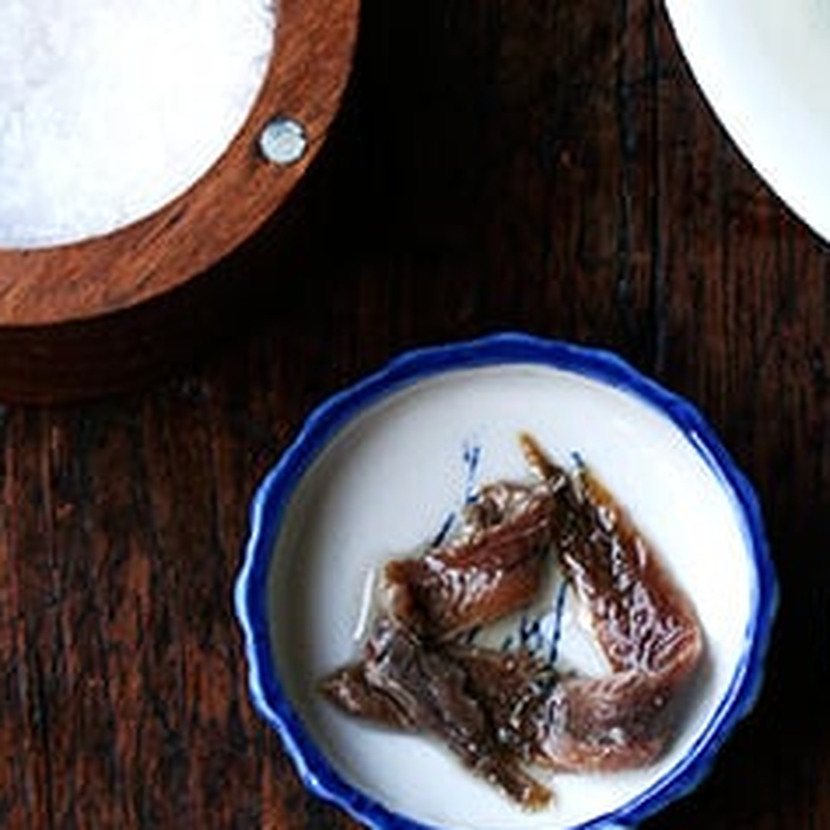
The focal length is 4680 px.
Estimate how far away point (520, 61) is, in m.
0.68
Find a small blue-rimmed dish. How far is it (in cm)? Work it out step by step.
Location: (411, 502)
Edges: (285, 747), (698, 418)
Span in pixels = sqrt((698 - 285)**2 + (747 - 418)**2) = 528 px
True span ~ 7.4 cm
Depth = focal length * true span / span in pixels = 4680 * 7.4 / 528 = 65.6 cm
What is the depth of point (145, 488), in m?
0.67
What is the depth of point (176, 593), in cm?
66.8
